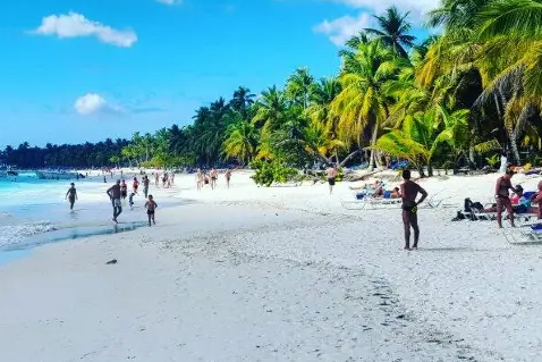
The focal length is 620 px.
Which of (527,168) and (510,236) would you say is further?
(527,168)

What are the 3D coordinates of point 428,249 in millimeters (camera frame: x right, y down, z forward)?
(2971, 1276, 11969)

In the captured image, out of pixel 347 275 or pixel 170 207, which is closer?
pixel 347 275

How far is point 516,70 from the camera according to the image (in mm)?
24124

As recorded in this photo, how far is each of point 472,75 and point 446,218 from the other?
1908cm

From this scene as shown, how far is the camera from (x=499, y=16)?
18.6 meters

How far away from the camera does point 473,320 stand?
22.3 feet

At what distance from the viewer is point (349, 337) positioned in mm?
6440

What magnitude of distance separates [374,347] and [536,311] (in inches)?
82.5

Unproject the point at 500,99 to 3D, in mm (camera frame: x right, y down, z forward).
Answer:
(12214, -4368, 33282)

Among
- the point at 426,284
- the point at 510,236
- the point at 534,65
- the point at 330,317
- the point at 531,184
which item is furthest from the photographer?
the point at 531,184

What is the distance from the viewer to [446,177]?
98.6 ft

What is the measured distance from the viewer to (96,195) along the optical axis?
51363 millimetres

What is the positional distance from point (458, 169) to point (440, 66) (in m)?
5.58

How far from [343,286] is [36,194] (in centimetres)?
4989

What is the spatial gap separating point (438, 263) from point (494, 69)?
1864 cm

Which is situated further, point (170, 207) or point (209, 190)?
point (209, 190)

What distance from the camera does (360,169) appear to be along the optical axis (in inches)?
1914

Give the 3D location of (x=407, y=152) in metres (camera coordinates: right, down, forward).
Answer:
(6.83, -1.44, 31.31)

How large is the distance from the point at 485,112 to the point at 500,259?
86.9ft

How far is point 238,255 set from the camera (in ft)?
43.1

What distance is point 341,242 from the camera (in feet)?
46.3

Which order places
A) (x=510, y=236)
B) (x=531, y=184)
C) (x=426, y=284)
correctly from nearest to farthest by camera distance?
1. (x=426, y=284)
2. (x=510, y=236)
3. (x=531, y=184)
